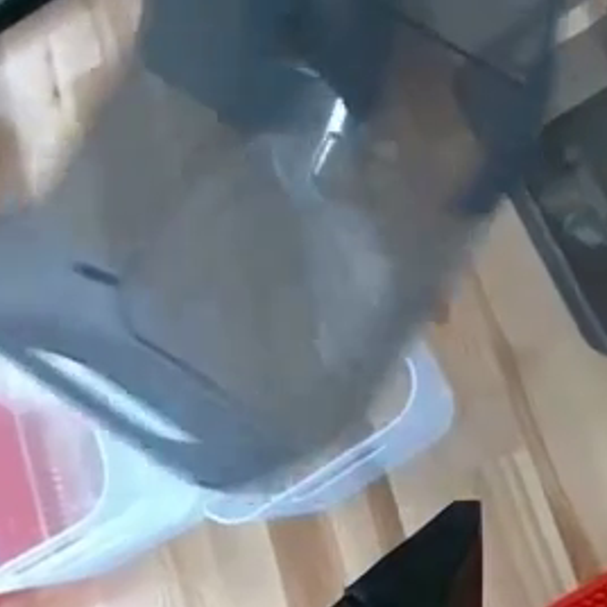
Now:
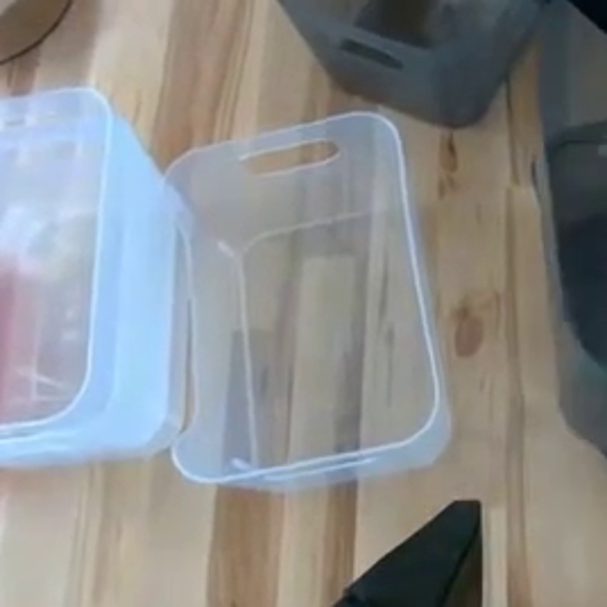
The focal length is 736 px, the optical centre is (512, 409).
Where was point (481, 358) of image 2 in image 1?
[456, 320]
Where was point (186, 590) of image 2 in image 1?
out of view
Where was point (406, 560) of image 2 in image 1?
on the gripper
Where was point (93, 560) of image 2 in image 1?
out of view
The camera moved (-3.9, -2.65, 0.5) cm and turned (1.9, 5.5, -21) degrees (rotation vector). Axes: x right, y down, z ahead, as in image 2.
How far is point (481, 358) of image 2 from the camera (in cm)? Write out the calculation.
Match in image 1: (456, 320)
Lens distortion: small
Without the rotation = (456, 320) rotated by (-1.9, -5.5, 21) degrees = (418, 316)
Disparity in x = 418 - 481 = -63 px
Pixels from centre = 418 - 512 = -94 px
Depth = (focal length · move right - pixels from centre · move ahead) / disparity = (736 · (-3.9) - (-94) · 0.5) / (-63) = (-2870.4 - (-47)) / (-63) = -2823.4 / (-63) = 44.8 cm
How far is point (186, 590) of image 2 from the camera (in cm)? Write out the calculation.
Match in image 1: out of view, so can't triangulate
Estimated depth ≈ 42.4 cm
